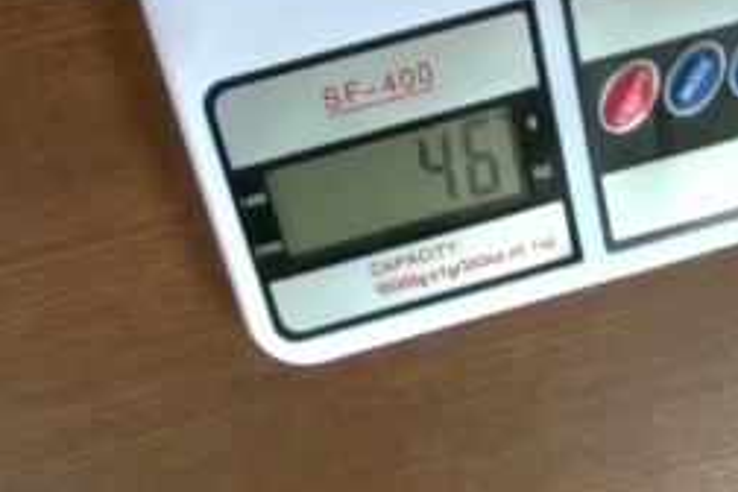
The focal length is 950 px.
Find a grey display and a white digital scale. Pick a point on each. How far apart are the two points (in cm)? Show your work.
Grey display: at (434, 171), depth ≈ 19.7 cm
White digital scale: at (531, 27), depth ≈ 19.0 cm
Offset across the image ≈ 3.3 cm
Depth offset = 19.7 - 19.0 = 0.7 cm
Total distance = √(offset across the image² + depth offset²) = √(3.3² + 0.7²) = 3.4 cm
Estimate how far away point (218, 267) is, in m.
0.215
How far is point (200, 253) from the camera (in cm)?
21.4
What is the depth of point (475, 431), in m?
0.229
